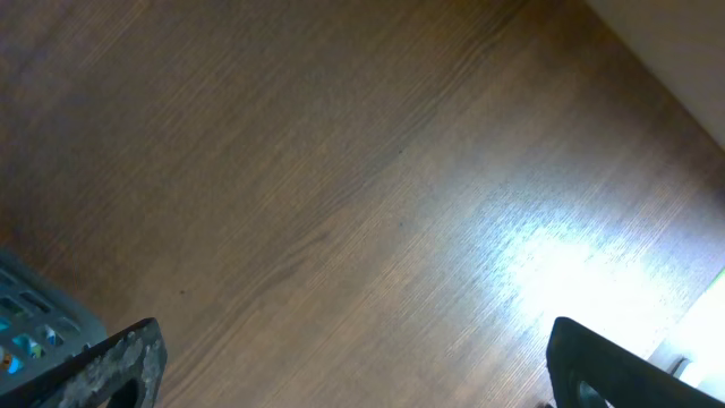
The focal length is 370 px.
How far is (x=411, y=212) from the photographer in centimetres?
38.4

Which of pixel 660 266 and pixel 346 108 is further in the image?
pixel 660 266

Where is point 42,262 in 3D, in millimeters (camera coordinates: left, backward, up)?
(302, -347, -57)

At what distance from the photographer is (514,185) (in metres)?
0.395

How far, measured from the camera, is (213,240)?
363 mm

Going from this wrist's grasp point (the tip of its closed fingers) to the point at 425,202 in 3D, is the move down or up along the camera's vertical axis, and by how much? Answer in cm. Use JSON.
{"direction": "up", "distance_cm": 3.5}

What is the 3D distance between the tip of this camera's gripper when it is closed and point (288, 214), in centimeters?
28.6

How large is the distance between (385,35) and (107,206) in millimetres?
322

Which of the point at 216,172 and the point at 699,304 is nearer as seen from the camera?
the point at 216,172

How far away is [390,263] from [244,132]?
0.652 feet

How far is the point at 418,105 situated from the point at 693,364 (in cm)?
44.0

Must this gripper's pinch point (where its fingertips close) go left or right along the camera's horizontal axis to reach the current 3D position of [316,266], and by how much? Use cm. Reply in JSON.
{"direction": "left", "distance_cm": 4.3}

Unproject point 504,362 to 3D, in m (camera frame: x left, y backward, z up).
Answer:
(-0.160, -0.402, -0.175)

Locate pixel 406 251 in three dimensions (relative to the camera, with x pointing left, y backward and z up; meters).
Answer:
(-0.049, -0.385, -0.051)

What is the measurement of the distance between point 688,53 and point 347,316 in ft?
1.408

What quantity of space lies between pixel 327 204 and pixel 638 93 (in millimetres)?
366

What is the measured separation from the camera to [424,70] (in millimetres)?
379

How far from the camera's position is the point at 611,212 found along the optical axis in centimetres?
40.8

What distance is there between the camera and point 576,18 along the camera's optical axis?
395mm

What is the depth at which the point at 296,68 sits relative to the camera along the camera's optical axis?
36.6cm

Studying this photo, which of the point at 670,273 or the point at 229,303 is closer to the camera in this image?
the point at 229,303

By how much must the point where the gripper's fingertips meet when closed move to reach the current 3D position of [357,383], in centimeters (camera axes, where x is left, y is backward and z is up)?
(0.2, -29.0, -15.5)

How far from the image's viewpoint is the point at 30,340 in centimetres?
30.2

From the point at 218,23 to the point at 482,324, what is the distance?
1.350 feet

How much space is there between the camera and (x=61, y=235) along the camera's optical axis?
34.8 centimetres
